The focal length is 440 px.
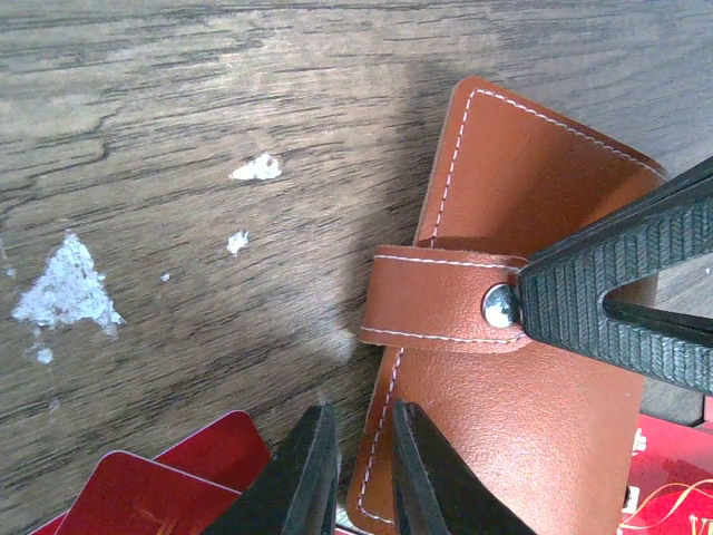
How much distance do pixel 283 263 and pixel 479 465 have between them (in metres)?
0.062

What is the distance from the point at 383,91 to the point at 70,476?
10.2 cm

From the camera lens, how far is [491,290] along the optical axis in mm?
91

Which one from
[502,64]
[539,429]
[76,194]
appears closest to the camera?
[76,194]

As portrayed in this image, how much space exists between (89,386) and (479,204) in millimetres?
85

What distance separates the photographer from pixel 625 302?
0.095 meters

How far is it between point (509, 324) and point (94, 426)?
0.272 ft

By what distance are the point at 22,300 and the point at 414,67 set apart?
0.098 meters

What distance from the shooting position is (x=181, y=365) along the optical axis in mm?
86

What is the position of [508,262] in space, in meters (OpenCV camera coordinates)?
(0.031, -0.002, 0.092)

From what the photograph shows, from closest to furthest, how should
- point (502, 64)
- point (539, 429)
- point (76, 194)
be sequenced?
point (76, 194)
point (539, 429)
point (502, 64)

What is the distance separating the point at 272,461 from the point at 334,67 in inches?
3.28

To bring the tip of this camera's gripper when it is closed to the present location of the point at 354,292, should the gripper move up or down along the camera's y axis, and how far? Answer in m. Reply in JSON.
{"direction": "up", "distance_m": 0.030}

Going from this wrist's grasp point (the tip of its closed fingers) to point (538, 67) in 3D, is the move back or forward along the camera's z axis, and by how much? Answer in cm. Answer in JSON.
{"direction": "forward", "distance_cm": 3.2}

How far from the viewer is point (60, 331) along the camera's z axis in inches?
3.03

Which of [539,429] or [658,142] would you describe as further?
[658,142]

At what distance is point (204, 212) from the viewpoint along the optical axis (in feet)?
0.287

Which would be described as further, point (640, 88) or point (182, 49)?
point (640, 88)

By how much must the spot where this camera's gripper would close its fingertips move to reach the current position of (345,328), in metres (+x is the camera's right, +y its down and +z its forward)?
(-0.004, -0.022, 0.006)

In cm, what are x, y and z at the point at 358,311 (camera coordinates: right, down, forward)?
(-0.1, 0.9, 10.2)

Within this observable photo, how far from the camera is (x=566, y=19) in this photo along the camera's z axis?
0.133 metres

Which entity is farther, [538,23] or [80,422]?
[538,23]

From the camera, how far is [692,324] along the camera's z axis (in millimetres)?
89

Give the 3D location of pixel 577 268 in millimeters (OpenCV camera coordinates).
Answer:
(41, -1, 83)

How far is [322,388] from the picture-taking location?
3.87 inches

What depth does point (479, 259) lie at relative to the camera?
91 millimetres

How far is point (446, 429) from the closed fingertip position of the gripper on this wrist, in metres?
0.018
